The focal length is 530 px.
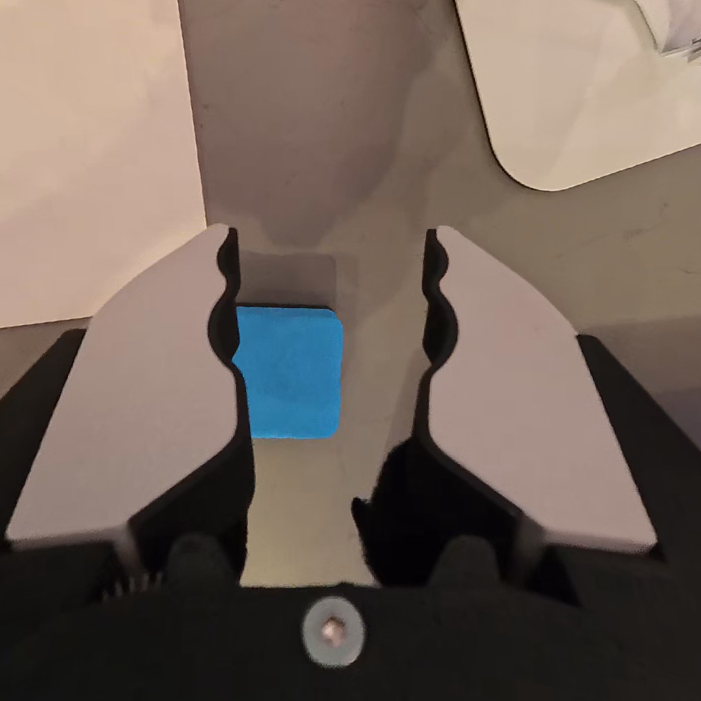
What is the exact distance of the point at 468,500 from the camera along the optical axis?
7.3cm

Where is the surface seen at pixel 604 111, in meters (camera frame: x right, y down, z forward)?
(0.113, -0.109, 0.223)

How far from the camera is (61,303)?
7.96 inches

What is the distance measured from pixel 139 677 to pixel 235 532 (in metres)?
0.199

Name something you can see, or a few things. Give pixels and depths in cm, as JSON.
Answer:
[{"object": "eraser", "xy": [292, 371], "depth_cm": 20.9}]

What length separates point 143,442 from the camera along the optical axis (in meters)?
0.074

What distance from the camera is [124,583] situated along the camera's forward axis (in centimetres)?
6.9

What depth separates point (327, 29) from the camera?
0.633 ft

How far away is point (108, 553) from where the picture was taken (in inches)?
2.54

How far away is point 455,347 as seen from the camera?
91 mm

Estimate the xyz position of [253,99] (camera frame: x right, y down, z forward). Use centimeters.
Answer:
(-3.9, -10.2, 19.5)

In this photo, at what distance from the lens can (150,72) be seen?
184mm
